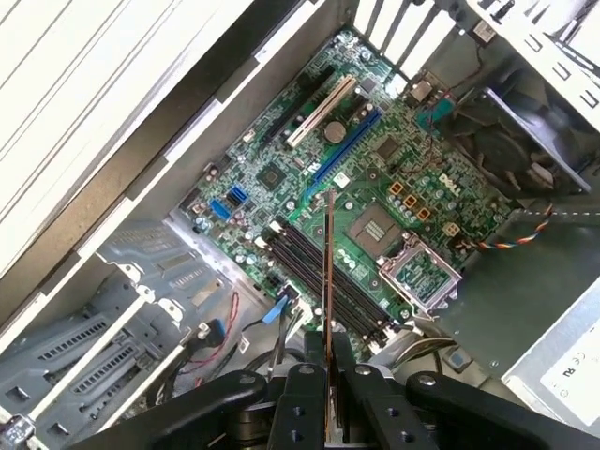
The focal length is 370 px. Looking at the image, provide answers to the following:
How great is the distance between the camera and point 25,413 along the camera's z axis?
0.237m

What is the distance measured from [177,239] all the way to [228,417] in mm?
285

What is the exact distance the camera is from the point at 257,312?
0.379 metres

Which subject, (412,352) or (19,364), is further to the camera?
(412,352)

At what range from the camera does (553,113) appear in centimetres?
22.0

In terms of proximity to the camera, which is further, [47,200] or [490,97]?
[47,200]

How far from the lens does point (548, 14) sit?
35.6 centimetres

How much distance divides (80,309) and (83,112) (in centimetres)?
19.5

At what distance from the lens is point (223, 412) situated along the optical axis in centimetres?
9.6

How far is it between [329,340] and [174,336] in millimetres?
282

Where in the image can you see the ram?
[330,266]

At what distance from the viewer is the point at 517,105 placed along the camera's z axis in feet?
0.733

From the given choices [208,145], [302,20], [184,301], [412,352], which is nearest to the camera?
[302,20]

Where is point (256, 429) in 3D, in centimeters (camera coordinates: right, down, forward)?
(-1.2, 5.5, 10.1)

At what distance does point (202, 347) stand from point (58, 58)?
0.314 metres

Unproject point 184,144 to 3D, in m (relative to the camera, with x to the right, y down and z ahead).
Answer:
(-0.067, -0.049, 0.213)

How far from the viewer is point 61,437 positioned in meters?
0.244

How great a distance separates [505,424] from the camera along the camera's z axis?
0.084 m
